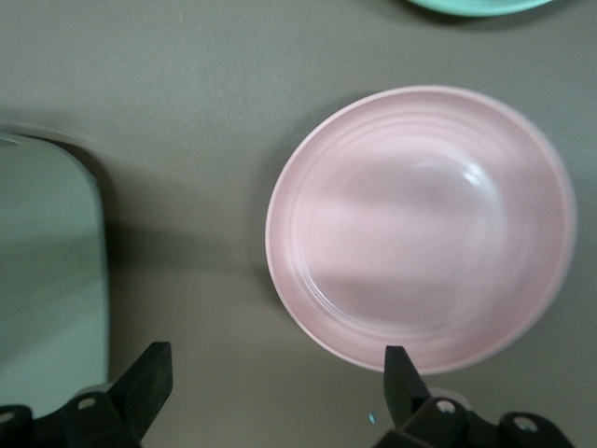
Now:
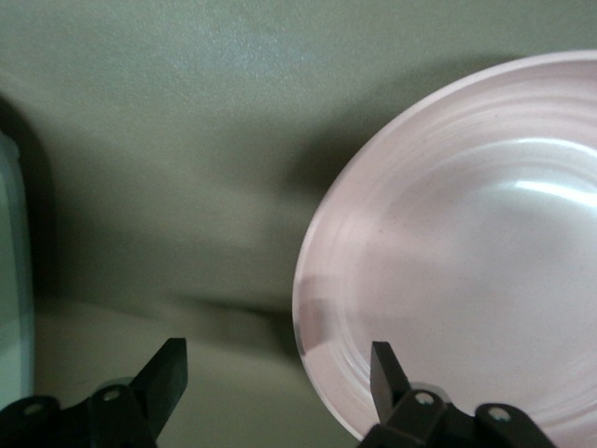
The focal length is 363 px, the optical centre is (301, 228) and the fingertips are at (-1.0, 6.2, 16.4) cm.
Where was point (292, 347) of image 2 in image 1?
[275, 296]
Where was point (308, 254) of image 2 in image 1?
[271, 227]
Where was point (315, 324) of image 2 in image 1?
[286, 275]
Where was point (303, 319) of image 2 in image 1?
[277, 274]
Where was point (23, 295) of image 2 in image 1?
[104, 272]
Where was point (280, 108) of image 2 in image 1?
[248, 137]
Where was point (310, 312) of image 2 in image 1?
[281, 268]
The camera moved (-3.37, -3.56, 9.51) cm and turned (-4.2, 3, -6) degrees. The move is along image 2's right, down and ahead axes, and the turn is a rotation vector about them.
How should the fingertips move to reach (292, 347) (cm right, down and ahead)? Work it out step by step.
Match in image 1: (275, 296)
Lens distortion: small
With the camera's turn undone = (275, 296) rotated by (4.2, -3, 6) degrees = (251, 265)
Parallax in y = 265 − 347 = -82 px
Pixels from centre = 265 − 228 = 37 px
Depth = (focal length × move down − pixels from centre × move ahead) ÷ parallax = (363 × (-3.56) − 37 × 9.51) ÷ (-82) = (-1292.28 − 351.87) ÷ (-82) = -1644.15 ÷ (-82) = 20.1 cm
Right of the camera = (x − centre x) × depth ÷ focal length = (292 − 301) × 20.1 ÷ 363 = -0.5 cm
Down from the camera = (y − centre y) × depth ÷ focal length = (347 − 228) × 20.1 ÷ 363 = 6.6 cm
From the fingertips = (right, down, depth) − fingertips = (-0.5, 6.6, 20.1) − (-1.0, 6.2, 16.4) = (0.5, 0.4, 3.7) cm
Between the fingers? no
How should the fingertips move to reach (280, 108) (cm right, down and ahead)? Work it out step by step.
Match in image 1: (248, 137)
Lens distortion: small
With the camera's turn undone = (248, 137) rotated by (4.2, -3, 6) degrees = (239, 101)
Parallax in x = 239 − 280 = -41 px
Pixels from centre = 239 − 301 = -62 px
Depth = (focal length × move right − pixels from centre × move ahead) ÷ parallax = (363 × (-3.37) − (-62) × 9.51) ÷ (-41) = (-1223.31 − (-589.62)) ÷ (-41) = -633.69 ÷ (-41) = 15.5 cm
Right of the camera = (x − centre x) × depth ÷ focal length = (280 − 301) × 15.5 ÷ 363 = -0.9 cm
Down from the camera = (y − centre y) × depth ÷ focal length = (108 − 228) × 15.5 ÷ 363 = -5.1 cm
From the fingertips = (right, down, depth) − fingertips = (-0.9, -5.1, 15.5) − (-1.0, 6.2, 16.4) = (0.1, -11.3, -0.9) cm
Between the fingers? no
